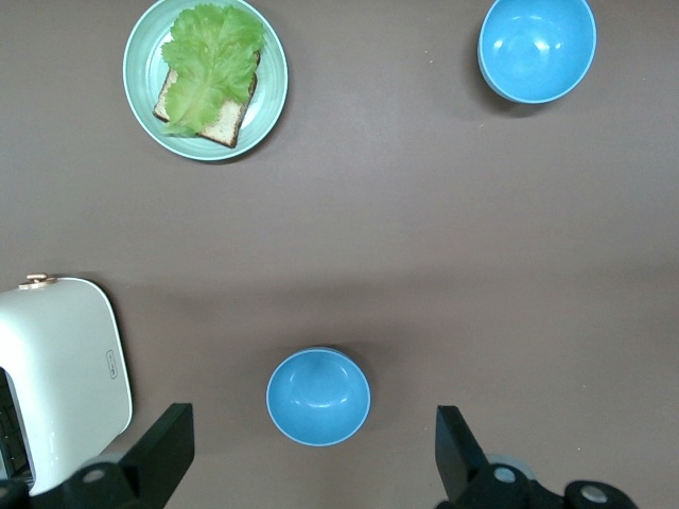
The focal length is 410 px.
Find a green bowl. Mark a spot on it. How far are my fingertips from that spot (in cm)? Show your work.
Where the fingertips would meet: pixel (317, 414), depth ≈ 16.4 cm
Green bowl: pixel (144, 68), depth ≈ 50.8 cm
Forward = object depth - fingertip depth = 50.8 - 16.4 = 34.4 cm
Right of the fingertips ≈ -23.6 cm
Down from the fingertips ≈ -30.0 cm
Total distance = sqrt(forward^2 + right^2 + down^2) = sqrt(34.4^2 + (-23.6)^2 + (-30.0)^2) = 51.4 cm
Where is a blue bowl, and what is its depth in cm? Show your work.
Position in the image: (319, 389)
Opposite edges: (278, 428), (357, 368)
Size in the image = sqrt((357 - 278)^2 + (428 - 368)^2) = 99 px
Actual size ≈ 13.2 cm
Distance = focal length * actual size / size in the image = 410 * 13.2 / 99 = 54.7 cm
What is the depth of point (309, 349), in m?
0.53
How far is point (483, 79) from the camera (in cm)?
51.9
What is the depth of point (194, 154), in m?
0.52
